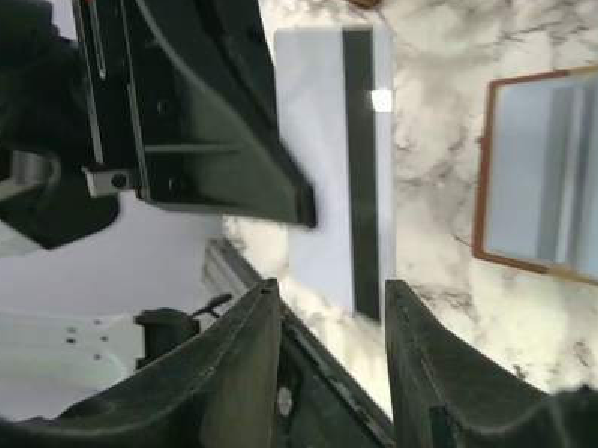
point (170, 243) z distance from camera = 89.7 cm
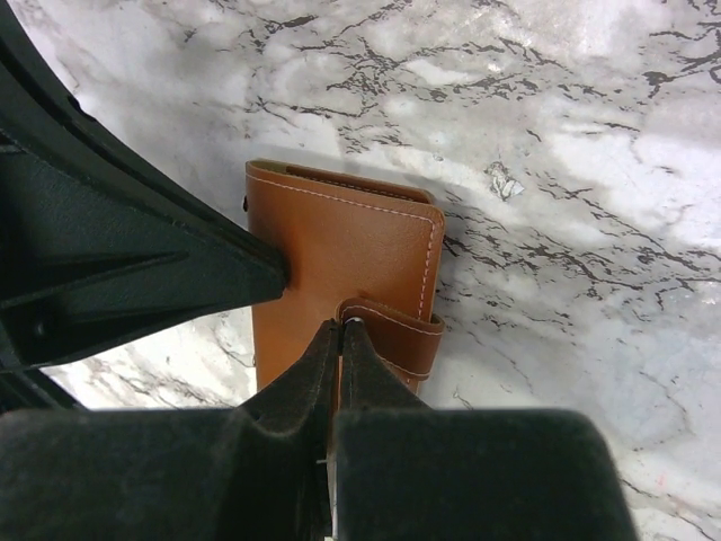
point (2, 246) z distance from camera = 11.7 cm
